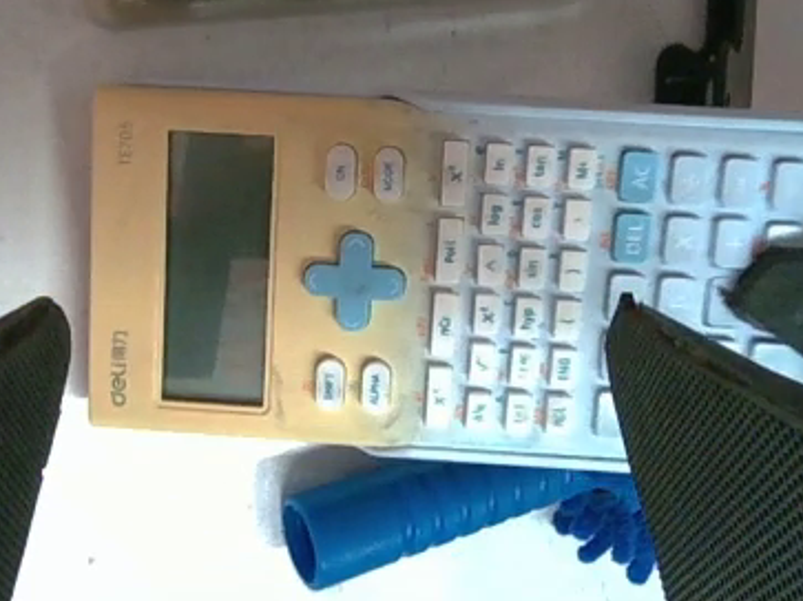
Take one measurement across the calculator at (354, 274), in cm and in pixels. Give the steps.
Real size ≈ 13.4 cm
Edge pixels: (91, 261), (723, 293)
Size in pixels = √((723 - 91)² + (293 - 261)²) = 633 px
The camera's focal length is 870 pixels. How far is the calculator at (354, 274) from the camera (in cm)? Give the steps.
Distance = focal length × real size / size in pixels = 870 × 13.4 / 633 = 18.4 cm
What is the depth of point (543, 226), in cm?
18.0
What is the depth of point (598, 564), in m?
0.30
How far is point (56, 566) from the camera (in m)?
0.21
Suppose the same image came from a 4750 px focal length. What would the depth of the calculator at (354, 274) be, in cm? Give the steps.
Distance = focal length × real size / size in pixels = 4750 × 13.4 / 633 = 100.6 cm
